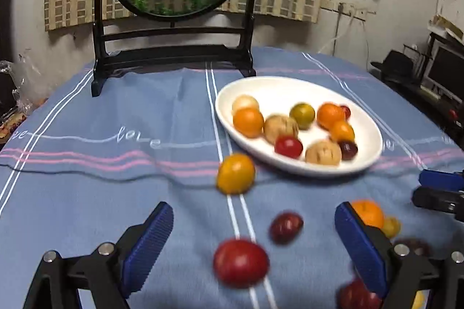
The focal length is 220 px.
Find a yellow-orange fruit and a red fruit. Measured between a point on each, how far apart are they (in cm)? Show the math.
Yellow-orange fruit: pixel (235, 174), depth ≈ 21.7 cm
Red fruit: pixel (241, 263), depth ≈ 13.7 cm
Difference across the image ≈ 5.2 cm
Depth difference = 21.7 − 13.7 = 8.0 cm
Distance = √(difference across the image² + depth difference²) = √(5.2² + 8.0²) = 9.5 cm
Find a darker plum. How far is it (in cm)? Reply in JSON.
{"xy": [286, 226], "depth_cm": 18.0}
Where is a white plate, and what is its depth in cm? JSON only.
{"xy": [362, 162], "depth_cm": 24.4}
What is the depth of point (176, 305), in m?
0.13
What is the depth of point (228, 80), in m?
0.47
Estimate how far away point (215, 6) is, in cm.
41.7
